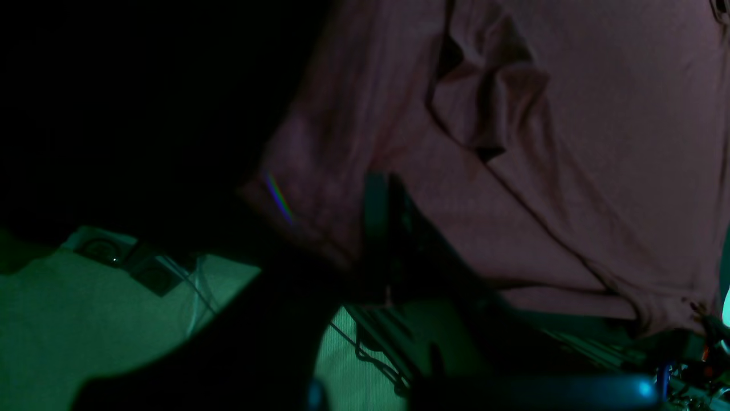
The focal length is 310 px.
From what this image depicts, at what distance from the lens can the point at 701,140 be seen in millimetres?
352

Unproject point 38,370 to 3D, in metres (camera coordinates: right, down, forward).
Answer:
(-0.770, 0.374, 0.697)

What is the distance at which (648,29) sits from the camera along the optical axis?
0.278 meters

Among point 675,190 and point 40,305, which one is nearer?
point 675,190

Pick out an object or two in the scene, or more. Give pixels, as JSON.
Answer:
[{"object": "fabric", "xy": [599, 142]}]

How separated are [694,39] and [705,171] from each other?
15.6 cm

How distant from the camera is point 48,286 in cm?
68.7

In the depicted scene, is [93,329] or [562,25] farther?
[93,329]

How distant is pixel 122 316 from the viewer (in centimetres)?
75.4

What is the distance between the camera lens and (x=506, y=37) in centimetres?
18.8

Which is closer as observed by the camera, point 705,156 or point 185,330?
point 705,156

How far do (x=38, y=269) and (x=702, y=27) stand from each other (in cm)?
120.2

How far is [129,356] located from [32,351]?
0.190 m

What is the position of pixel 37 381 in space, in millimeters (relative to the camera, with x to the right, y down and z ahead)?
(-776, 400, 699)

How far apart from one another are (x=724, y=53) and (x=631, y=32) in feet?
0.655

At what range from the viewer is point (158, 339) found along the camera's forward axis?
0.794 meters

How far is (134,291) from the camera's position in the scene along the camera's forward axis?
2.486 feet

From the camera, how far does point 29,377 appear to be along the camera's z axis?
0.692m
